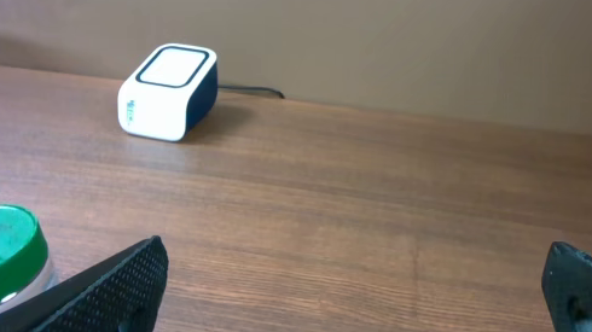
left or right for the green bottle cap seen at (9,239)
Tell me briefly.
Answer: Going by the photo, left.
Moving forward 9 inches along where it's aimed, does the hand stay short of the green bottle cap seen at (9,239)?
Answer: no
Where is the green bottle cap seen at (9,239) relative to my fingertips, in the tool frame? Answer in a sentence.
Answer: Go 7.6 inches to the left, 3.2 inches down and 3.7 inches forward.
